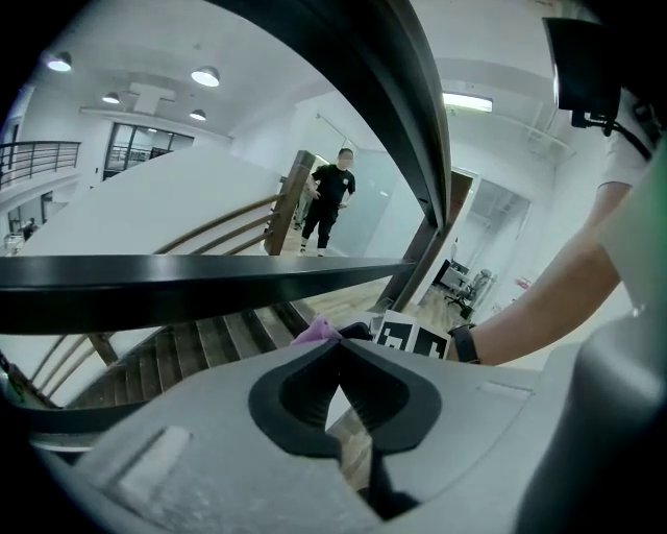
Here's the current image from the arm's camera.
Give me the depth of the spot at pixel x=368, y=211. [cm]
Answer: 302.8 cm
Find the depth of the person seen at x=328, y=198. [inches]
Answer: 83.0 in
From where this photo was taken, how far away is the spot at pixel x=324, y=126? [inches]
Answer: 95.0 in
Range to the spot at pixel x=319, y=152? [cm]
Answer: 270.7 cm
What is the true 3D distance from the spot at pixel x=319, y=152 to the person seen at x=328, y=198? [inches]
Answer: 55.2 in
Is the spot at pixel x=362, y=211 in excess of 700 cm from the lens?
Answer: No
